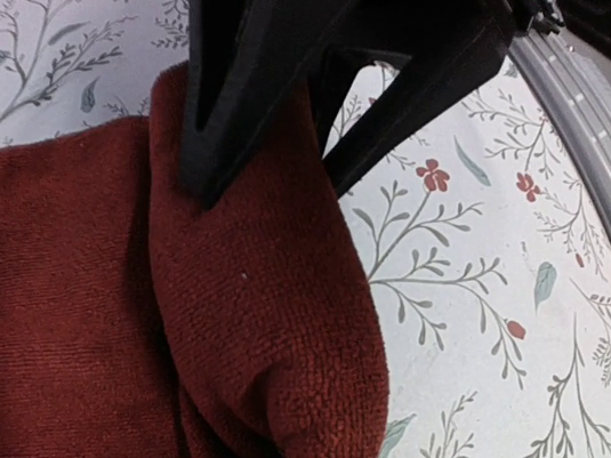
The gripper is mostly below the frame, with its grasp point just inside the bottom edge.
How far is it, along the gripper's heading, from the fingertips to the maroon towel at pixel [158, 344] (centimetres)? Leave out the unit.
1.9
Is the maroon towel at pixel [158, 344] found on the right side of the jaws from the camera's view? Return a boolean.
False
